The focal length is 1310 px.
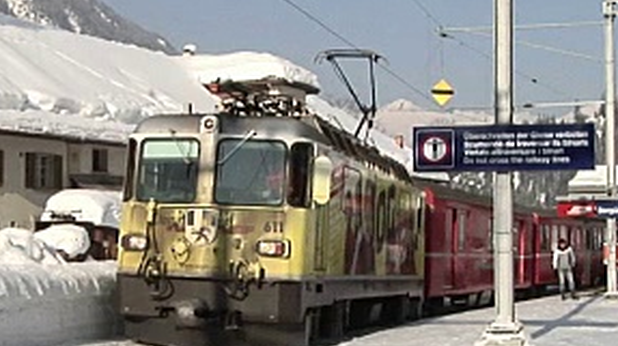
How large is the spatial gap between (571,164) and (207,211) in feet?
17.4

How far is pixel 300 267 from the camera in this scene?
16491 mm

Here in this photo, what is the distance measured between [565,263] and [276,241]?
1736 centimetres

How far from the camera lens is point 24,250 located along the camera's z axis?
23112mm

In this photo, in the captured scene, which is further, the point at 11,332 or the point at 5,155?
the point at 5,155

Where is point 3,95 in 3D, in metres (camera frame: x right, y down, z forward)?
(-9.54, -2.44, 41.92)

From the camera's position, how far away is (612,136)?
32.7 m

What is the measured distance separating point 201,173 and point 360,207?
356 cm

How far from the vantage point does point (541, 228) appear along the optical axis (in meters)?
37.4

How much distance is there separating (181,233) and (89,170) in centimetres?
2796

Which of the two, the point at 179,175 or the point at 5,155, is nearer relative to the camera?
the point at 179,175

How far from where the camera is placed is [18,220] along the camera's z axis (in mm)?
40636

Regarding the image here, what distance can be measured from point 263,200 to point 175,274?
144 cm

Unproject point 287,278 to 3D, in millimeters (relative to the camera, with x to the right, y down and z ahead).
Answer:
(-264, 1320, 16428)

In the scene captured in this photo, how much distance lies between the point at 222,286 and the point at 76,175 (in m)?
27.7

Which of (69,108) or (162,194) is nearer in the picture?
(162,194)

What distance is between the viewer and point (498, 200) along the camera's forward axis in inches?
721

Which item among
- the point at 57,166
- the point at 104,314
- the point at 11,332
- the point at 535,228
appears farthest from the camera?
the point at 57,166

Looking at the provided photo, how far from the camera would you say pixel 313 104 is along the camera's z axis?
66.4m

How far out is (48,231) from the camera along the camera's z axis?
33787mm

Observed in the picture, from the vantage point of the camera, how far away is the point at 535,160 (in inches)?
713

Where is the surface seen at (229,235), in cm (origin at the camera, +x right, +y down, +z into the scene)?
(-100, 79, 1672)

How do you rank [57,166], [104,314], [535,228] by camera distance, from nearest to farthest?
[104,314] < [535,228] < [57,166]
